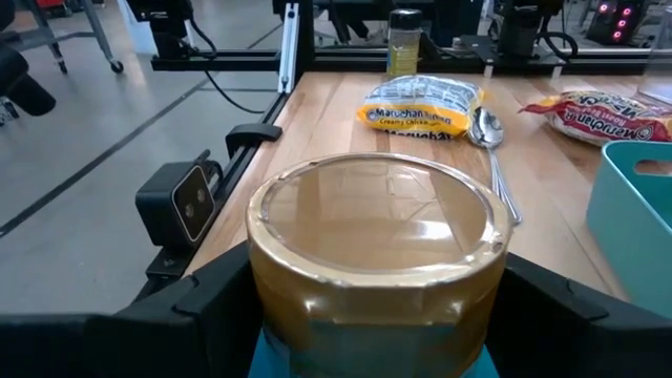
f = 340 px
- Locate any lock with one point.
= Not visible.
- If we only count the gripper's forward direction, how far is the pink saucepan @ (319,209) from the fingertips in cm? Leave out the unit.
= Not found.
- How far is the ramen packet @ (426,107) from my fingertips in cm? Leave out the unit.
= 29.6
